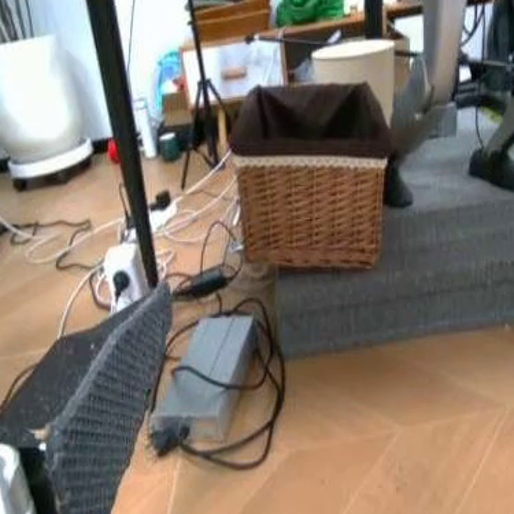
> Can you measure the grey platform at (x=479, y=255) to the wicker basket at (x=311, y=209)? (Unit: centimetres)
36.2 centimetres
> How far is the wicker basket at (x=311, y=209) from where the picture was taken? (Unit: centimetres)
89.7 centimetres
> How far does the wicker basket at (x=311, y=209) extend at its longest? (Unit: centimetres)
27.9 centimetres
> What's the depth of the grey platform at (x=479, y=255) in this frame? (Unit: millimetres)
933 millimetres
